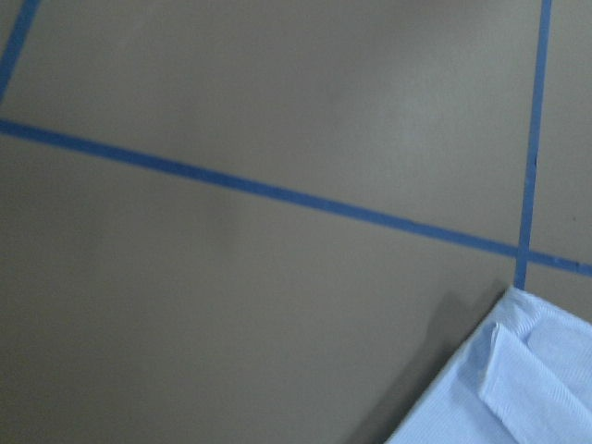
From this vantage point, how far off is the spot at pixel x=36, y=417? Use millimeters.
256 mm.

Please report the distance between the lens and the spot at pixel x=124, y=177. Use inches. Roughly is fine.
11 in.

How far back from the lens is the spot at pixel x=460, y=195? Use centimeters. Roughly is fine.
33 cm.

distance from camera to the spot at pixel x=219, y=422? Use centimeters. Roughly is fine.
28 cm.

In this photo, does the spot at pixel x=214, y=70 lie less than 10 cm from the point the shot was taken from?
Nope.

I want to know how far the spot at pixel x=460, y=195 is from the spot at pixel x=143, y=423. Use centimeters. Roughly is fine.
27 cm.

